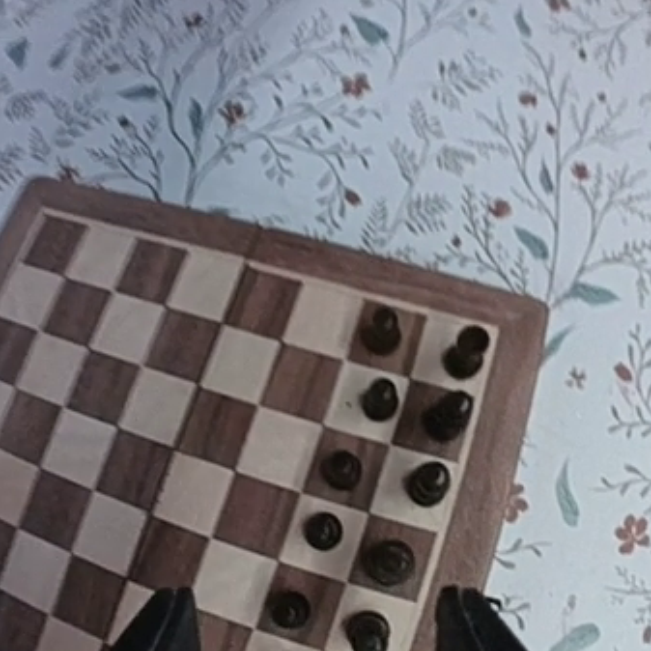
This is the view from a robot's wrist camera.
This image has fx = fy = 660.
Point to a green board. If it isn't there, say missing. missing
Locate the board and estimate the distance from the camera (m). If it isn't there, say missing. [118, 389], 0.290 m
